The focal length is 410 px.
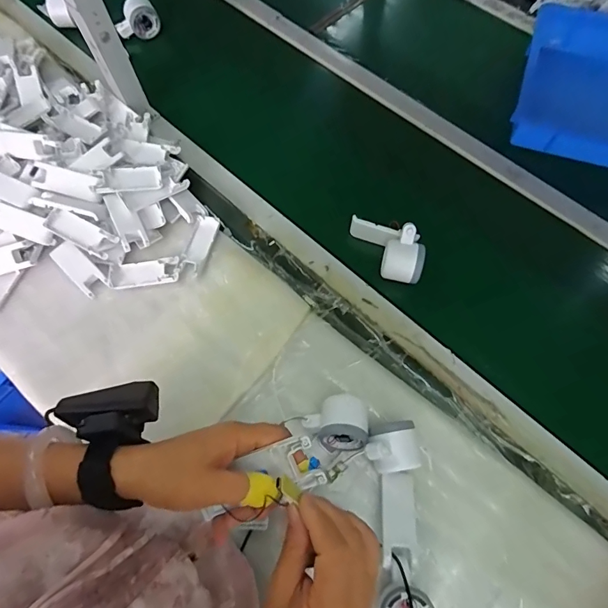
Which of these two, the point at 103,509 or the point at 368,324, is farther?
the point at 368,324

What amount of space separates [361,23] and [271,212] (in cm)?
69.4

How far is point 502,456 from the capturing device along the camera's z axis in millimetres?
518

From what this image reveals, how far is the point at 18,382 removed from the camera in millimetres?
561

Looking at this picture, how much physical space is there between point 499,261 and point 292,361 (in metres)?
0.50

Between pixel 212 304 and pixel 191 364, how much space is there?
3.57 inches

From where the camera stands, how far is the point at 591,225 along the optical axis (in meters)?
0.66

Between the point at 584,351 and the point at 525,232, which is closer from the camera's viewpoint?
the point at 584,351

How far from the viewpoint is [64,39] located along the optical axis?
2.663 ft

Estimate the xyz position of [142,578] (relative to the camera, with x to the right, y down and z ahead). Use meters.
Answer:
(-0.106, 0.180, 0.270)

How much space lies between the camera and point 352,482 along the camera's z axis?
20.77 inches

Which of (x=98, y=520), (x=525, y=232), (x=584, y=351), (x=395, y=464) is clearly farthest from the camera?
(x=525, y=232)

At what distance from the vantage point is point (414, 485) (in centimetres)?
51.0

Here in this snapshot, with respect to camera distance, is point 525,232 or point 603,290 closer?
point 603,290

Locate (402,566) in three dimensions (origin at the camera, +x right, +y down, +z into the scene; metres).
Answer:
(0.107, 0.283, 0.444)

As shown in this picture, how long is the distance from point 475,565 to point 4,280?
0.74m

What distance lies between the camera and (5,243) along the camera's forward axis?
0.61 metres

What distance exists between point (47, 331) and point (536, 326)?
815 mm

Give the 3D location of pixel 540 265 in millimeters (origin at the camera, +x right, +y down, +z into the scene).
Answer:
(448, -73, 779)

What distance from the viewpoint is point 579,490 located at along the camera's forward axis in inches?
19.96

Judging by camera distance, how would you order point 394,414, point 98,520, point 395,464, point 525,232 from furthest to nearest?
point 525,232 → point 394,414 → point 395,464 → point 98,520

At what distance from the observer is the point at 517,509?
0.49 metres

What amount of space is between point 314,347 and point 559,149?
541 mm
